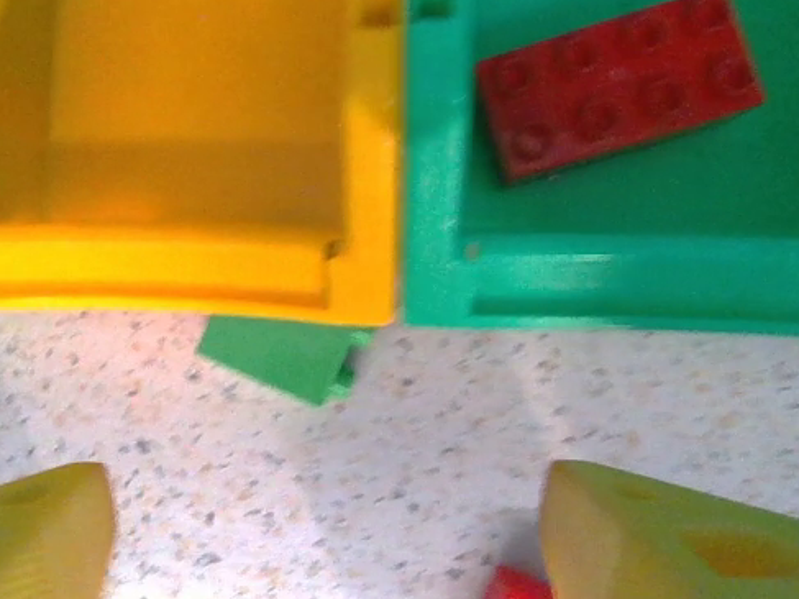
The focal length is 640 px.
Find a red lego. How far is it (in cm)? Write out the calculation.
Position in the image: (660, 71)
Edges: (489, 125), (746, 44)
Span in pixels = √((746 − 489)² + (125 − 44)²) = 269 px
Actual span ≈ 6.4 cm
Depth = focal length × actual span ÷ span in pixels = 640 × 6.4 ÷ 269 = 15.2 cm
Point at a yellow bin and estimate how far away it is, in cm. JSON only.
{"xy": [94, 79], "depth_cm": 19.8}
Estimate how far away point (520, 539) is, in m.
0.177
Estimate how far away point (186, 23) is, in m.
0.195
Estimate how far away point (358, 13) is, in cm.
11.1
